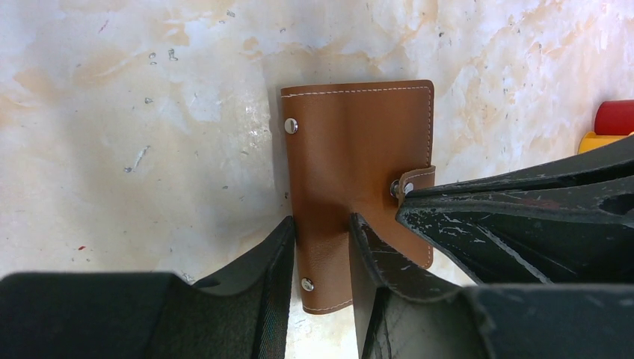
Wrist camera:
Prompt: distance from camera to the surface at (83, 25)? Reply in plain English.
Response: It's 0.104 meters away.

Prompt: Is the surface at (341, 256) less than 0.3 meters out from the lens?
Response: yep

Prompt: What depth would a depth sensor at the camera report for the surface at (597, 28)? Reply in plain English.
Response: It's 0.276 meters away.

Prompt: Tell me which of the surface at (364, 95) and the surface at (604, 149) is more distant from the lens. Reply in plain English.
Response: the surface at (364, 95)

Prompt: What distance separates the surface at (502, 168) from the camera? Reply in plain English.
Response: 0.236 meters.

